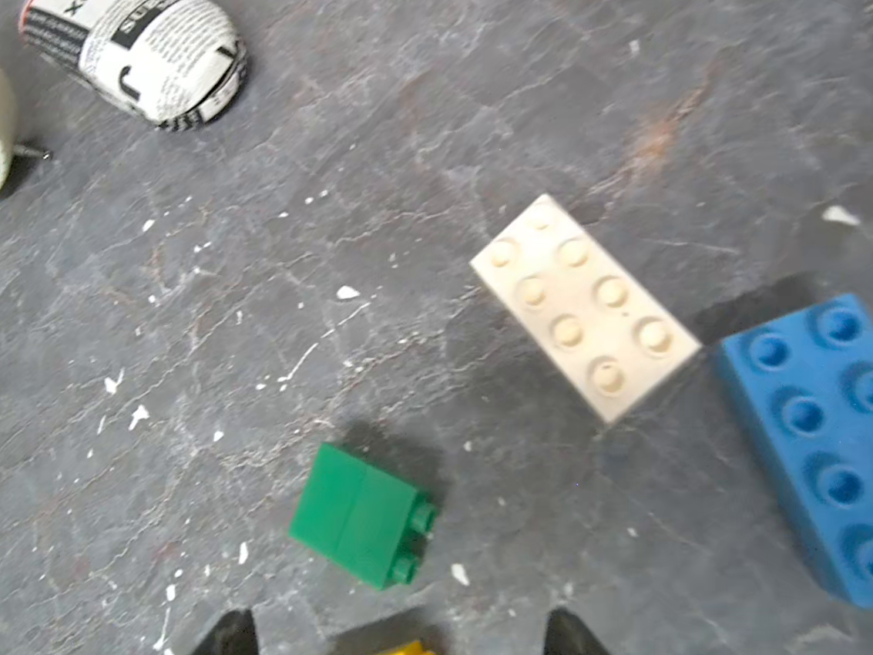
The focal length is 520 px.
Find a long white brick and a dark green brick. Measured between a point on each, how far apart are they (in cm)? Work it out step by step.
Long white brick: pixel (582, 305), depth: about 15.3 cm
Dark green brick: pixel (361, 515), depth: about 16.8 cm
Offset in the image plane: about 9.1 cm
Depth offset = 16.8 - 15.3 = 1.5 cm
Total distance = sqrt(offset in the image plane^2 + depth offset^2) = sqrt(9.1^2 + 1.5^2) = 9.2 cm
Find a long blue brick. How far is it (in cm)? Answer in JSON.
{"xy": [861, 452], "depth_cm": 12.1}
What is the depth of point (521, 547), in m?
0.163
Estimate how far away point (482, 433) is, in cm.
17.5
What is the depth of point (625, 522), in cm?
15.4
